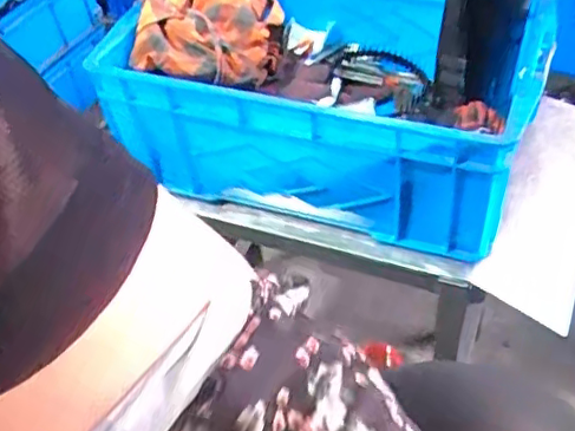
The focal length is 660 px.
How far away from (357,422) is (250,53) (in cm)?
64.2

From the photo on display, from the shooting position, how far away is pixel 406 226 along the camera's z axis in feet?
2.25

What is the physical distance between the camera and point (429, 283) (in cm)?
69.4

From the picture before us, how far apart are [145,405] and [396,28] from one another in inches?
28.94

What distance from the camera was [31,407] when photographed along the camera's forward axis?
0.573 feet

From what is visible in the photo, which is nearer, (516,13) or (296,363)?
(296,363)

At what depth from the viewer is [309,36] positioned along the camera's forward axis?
0.87m

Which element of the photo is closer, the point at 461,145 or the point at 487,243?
the point at 461,145

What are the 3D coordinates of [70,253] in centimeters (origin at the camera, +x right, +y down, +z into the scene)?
(-5.5, 0.9, 17.3)

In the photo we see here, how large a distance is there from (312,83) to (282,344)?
66.2 centimetres

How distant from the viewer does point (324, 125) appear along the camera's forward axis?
1.990 feet

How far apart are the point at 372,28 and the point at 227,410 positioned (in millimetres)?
756

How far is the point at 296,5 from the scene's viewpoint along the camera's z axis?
2.884ft

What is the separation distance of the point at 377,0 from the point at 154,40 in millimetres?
283

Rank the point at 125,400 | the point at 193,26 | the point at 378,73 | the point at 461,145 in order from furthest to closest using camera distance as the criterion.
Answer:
the point at 378,73 → the point at 193,26 → the point at 461,145 → the point at 125,400

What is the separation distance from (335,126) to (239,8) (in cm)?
25.1

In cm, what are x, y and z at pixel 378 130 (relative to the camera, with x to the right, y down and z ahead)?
(8.2, -7.7, 58.6)

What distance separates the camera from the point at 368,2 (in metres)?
0.82

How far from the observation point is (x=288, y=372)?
18.1cm

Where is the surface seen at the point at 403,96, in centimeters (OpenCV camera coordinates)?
(15.2, -15.7, 85.0)

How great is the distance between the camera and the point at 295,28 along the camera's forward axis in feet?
2.92

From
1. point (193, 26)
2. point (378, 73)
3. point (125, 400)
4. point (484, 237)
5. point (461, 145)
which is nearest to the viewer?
point (125, 400)
